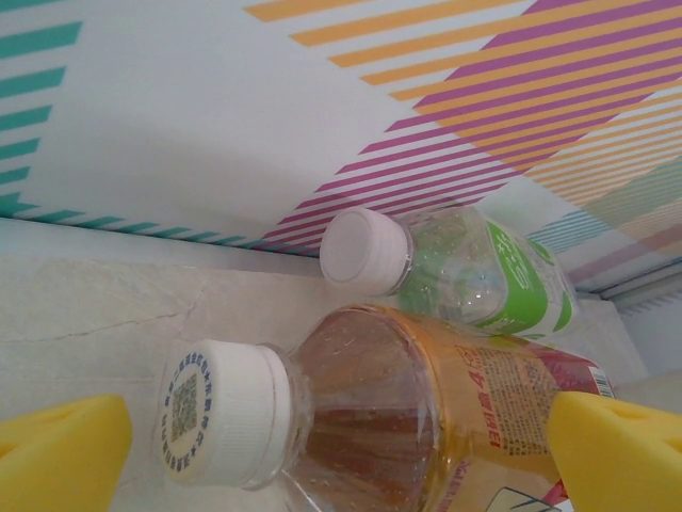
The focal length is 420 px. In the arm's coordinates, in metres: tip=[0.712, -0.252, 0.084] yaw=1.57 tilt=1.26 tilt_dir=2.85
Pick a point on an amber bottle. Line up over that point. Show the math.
Amber bottle: at (426, 416)
Going straight down, the gripper lands at: (301, 430)
Error right in the picture ≈ 0.019 m
Error up in the picture ≈ 0.002 m
Picture right, in the arm's axes = (cos(yaw), sin(yaw)) = (cos(1.57), sin(1.57)) = (0.001, 1.000)
Picture up, in the arm's axes = (-sin(yaw), cos(yaw)) = (-1.000, 0.001)
Move = error right · picture right + error up · picture up = 0.019 · (0.001, 1.000) + 0.002 · (-1.000, 0.001) = (-0.002, 0.019) m
Target = tip + move = (0.712, -0.252) + (-0.002, 0.019) = (0.710, -0.233) m
Distance to move = √((-0.002)² + 0.019²) = 0.019 m
Lined up already (within 0.02 m)? 0.019 < 0.02, so yes
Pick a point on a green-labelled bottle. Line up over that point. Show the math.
Green-labelled bottle: at (481, 272)
Going straight down, the gripper lands at: (301, 430)
Error right in the picture ≈ 0.074 m
Error up in the picture ≈ 0.074 m
Picture right, in the arm's axes = (cos(yaw), sin(yaw)) = (cos(1.57), sin(1.57)) = (0.001, 1.000)
Picture up, in the arm's axes = (-sin(yaw), cos(yaw)) = (-1.000, 0.001)
Move = error right · picture right + error up · picture up = 0.074 · (0.001, 1.000) + 0.074 · (-1.000, 0.001) = (-0.074, 0.074) m
Target = tip + move = (0.712, -0.252) + (-0.074, 0.074) = (0.638, -0.178) m
Distance to move = √((-0.074)² + 0.074²) = 0.105 m
Lined up already (within 0.02 m)? 0.105 ≥ 0.02, so no
